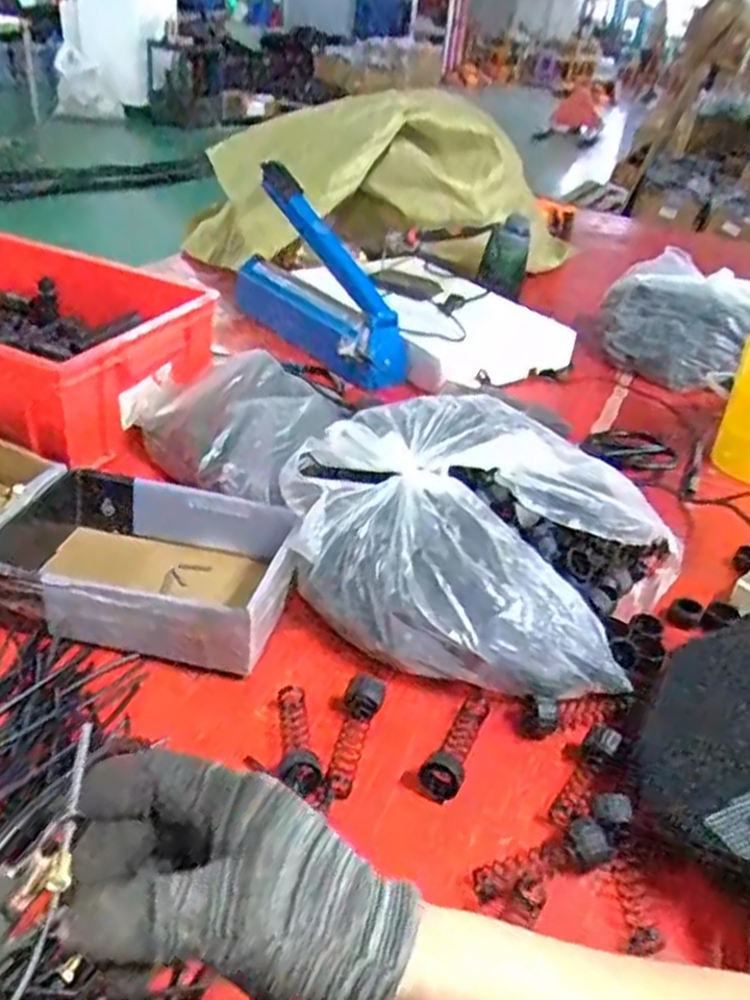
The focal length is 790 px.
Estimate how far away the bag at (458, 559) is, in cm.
76.1
